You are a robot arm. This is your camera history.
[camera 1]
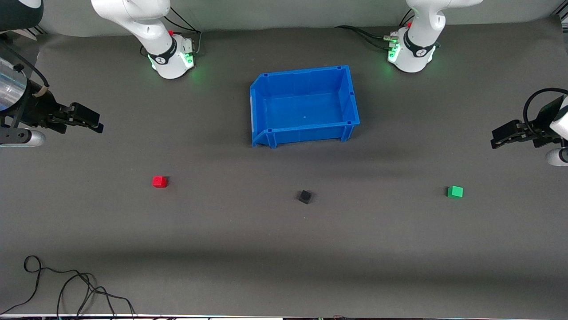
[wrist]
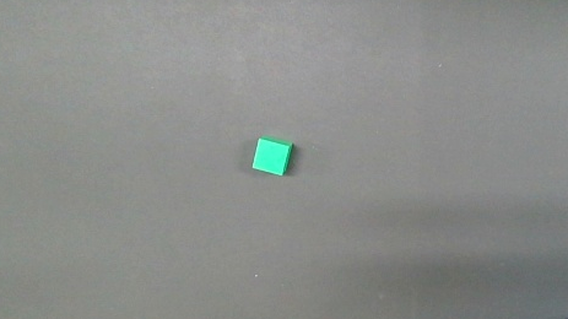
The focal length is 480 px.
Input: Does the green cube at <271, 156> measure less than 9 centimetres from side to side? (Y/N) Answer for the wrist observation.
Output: Y
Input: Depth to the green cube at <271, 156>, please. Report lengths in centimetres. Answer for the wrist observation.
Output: 56.4
